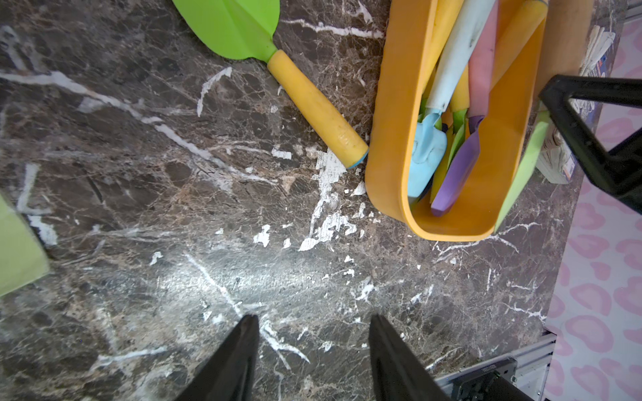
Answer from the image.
Query: how wide would u say the yellow handle at pixel (324, 117) is
Report lengths in metres.
Result: 0.022 m
Query: The yellow handle at pixel (324, 117) is how far from the camera? Report lengths in metres.
Result: 0.177 m
